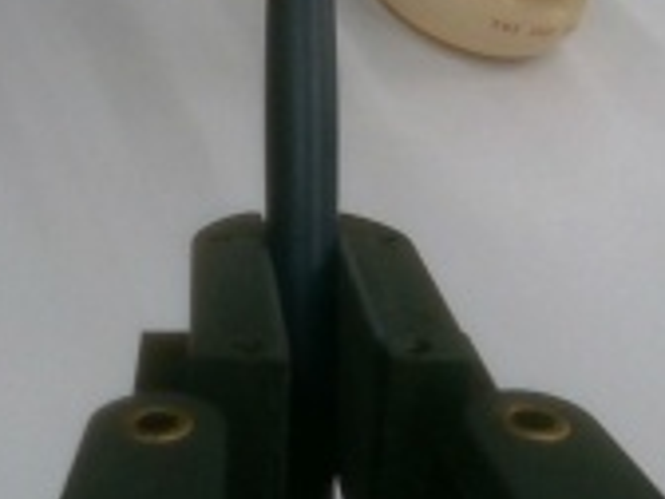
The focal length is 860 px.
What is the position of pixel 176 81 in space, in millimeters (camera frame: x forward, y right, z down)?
(286, -53, -57)

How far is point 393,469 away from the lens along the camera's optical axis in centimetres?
7.3

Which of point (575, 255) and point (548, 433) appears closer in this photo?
point (548, 433)

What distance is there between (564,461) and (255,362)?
0.078 ft

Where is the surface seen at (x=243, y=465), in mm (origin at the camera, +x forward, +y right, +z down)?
(71, -8, 18)

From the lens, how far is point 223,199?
26.0cm

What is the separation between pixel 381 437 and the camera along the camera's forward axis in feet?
0.238

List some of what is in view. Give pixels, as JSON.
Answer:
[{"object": "brush", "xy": [298, 49]}]

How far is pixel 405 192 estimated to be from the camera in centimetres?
29.6

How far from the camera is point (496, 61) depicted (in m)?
0.373

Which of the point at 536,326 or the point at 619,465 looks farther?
the point at 536,326

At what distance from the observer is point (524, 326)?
0.278 metres

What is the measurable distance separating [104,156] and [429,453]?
200 millimetres

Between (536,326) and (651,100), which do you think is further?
(651,100)

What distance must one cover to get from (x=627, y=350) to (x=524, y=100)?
0.386 feet

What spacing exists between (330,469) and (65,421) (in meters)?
0.128

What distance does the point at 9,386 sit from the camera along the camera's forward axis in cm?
19.5

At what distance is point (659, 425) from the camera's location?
0.275 m
